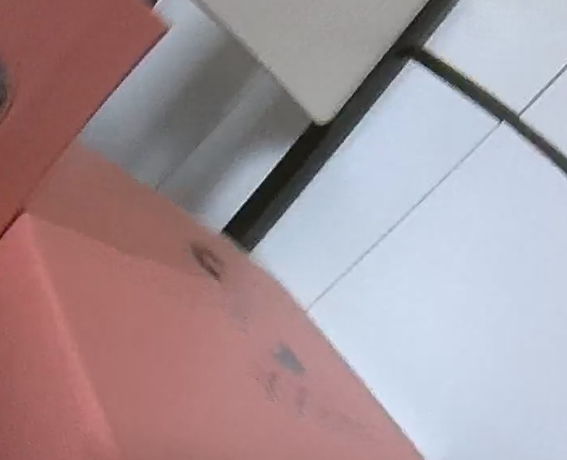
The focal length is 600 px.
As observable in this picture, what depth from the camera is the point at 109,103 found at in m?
1.075

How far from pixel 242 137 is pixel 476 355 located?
1.502 ft

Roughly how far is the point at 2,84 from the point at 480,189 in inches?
23.63

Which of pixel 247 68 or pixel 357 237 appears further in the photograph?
pixel 247 68

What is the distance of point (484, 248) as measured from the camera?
635 millimetres

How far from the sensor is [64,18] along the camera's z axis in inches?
5.56

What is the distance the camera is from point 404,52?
0.761 meters

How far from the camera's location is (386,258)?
2.246 feet

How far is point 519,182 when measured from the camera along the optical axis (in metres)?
0.645

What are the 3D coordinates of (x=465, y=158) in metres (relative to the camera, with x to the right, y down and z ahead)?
(0.213, -0.089, 0.686)

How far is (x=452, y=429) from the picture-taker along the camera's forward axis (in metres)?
0.574

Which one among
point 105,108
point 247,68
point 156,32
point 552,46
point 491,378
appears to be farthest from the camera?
point 105,108

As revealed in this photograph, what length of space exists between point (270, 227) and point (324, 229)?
0.075m

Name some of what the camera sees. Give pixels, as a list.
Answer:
- pink box [188, 413]

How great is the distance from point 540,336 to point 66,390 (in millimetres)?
557

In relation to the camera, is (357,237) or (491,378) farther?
(357,237)

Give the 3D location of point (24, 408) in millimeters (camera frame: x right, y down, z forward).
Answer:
(-56, 38, 118)

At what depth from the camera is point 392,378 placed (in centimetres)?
62.5
